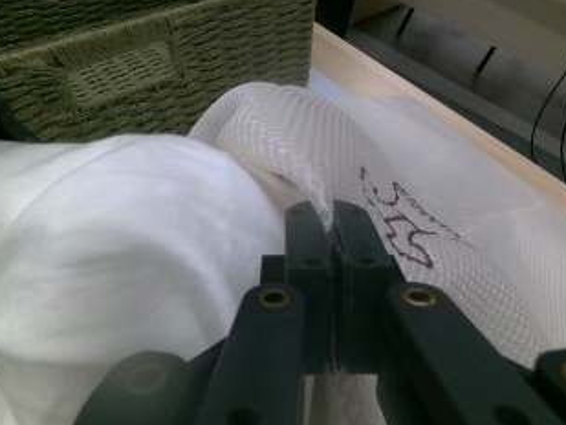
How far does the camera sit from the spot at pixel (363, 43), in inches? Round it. 71 inches
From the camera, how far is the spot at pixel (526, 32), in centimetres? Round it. 125 centimetres
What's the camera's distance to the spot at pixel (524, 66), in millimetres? 1678 millimetres
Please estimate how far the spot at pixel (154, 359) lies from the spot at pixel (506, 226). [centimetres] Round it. 33 centimetres
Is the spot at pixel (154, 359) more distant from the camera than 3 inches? no
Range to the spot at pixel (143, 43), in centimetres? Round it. 30 centimetres
